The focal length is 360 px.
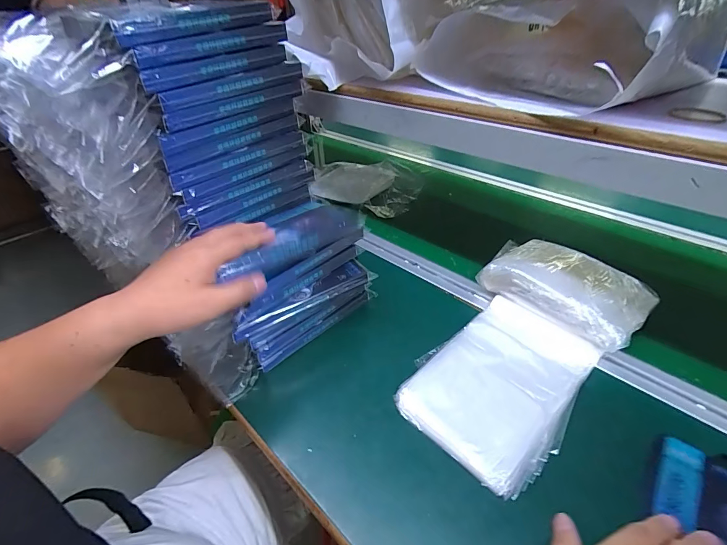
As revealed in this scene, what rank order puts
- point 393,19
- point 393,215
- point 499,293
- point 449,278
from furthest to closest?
point 393,215 → point 449,278 → point 499,293 → point 393,19

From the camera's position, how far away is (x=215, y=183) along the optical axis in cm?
38.3

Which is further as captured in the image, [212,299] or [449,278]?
[449,278]

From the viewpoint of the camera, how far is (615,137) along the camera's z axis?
32.1 cm

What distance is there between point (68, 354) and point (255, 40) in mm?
338

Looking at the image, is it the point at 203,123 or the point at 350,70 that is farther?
the point at 350,70

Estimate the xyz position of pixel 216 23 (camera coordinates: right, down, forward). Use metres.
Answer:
(-0.138, -0.233, 0.336)

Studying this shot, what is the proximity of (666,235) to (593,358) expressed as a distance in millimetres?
353

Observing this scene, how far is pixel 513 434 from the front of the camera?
0.333m

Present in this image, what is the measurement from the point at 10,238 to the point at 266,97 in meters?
2.277

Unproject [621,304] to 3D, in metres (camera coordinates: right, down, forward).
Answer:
(0.294, 0.036, 0.409)

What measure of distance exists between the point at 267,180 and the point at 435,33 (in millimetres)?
261

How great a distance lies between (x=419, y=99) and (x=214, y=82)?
23.2cm

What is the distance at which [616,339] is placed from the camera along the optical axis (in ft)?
1.226

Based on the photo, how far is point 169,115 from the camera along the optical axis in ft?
1.082

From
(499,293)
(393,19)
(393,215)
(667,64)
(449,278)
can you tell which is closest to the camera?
(667,64)

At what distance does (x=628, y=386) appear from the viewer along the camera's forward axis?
37.0 centimetres

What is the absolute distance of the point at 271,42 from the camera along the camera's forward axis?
0.387m

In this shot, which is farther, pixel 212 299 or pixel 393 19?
pixel 393 19

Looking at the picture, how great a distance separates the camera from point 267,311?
37.8cm

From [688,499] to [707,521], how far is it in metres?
0.015

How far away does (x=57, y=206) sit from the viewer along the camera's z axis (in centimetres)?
52.2

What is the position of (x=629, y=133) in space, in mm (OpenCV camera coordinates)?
(230, -120, 312)
